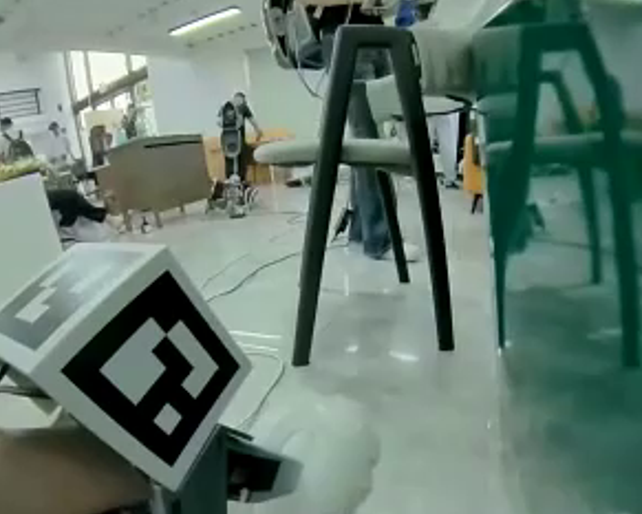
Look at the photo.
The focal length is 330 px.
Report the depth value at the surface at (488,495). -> 33.1 centimetres
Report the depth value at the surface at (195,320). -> 11.5 centimetres
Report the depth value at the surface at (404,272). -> 105.4 centimetres
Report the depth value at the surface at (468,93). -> 55.4 centimetres
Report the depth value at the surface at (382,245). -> 133.5 centimetres
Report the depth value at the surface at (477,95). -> 52.4 centimetres
